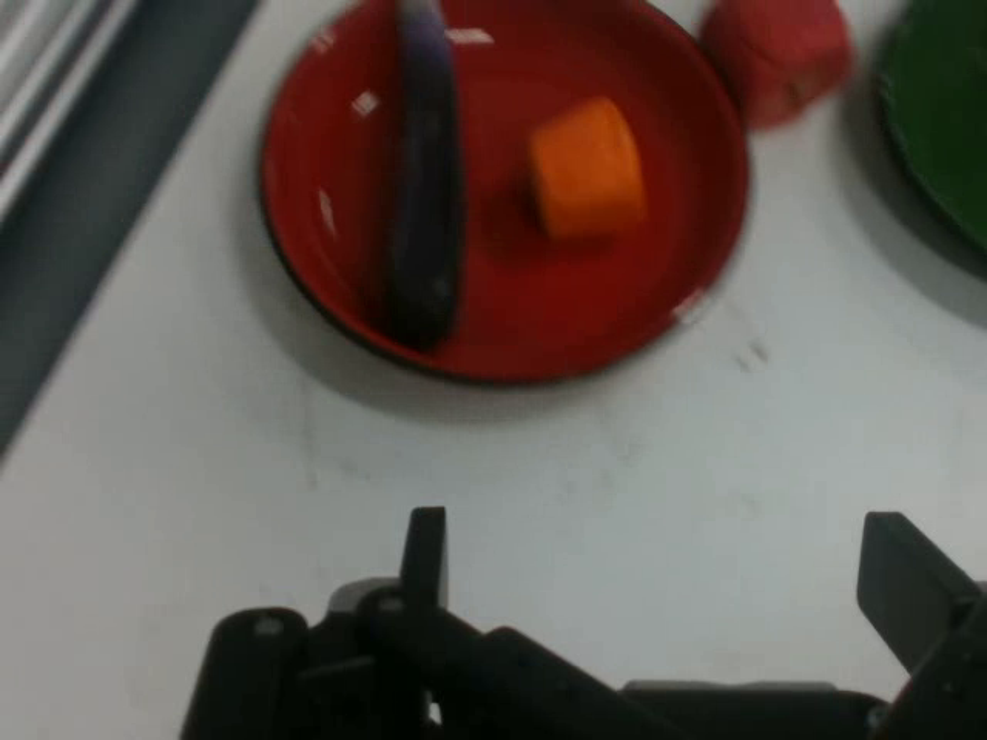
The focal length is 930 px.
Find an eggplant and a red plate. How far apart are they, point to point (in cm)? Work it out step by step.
Eggplant: at (429, 219), depth ≈ 44.7 cm
Red plate: at (552, 312), depth ≈ 46.2 cm
Gap across the image ≈ 7.4 cm
Depth gap = 46.2 - 44.7 = 1.5 cm
Total distance = sqrt(gap across the image^2 + depth gap^2) = sqrt(7.4^2 + 1.5^2) = 7.6 cm
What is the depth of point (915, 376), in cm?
45.5
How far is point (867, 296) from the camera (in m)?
0.470
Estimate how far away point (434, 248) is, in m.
0.440
